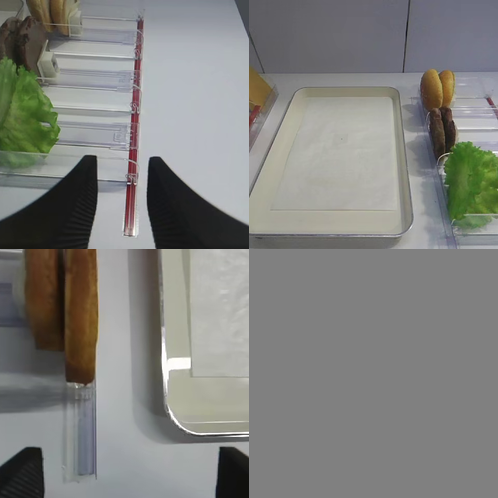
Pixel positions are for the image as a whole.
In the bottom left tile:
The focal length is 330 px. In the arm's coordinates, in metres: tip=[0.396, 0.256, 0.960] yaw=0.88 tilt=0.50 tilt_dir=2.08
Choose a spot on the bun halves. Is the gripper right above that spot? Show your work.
Bun halves: at (79, 309)
Going straight down, the gripper lands at: (93, 444)
Offset right in the image ≈ -0.017 m
Offset up in the image ≈ 0.078 m
Image right, in the arm's axes = (cos(yaw), sin(yaw)) = (cos(0.88), sin(0.88)) = (0.637, 0.771)
Image up, in the arm's axes = (-sin(yaw), cos(yaw)) = (-0.771, 0.637)
Move = offset right × image right + offset up × image up = -0.017 × (0.637, 0.771) + 0.078 × (-0.771, 0.637) = (-0.071, 0.037) m
Goal = tip + move = (0.396, 0.256) + (-0.071, 0.037) = (0.325, 0.293) m
Length of the move = √((-0.071)² + 0.037²) = 0.080 m
Lined up (within 0.02 m)? 0.080 ≥ 0.02, so no
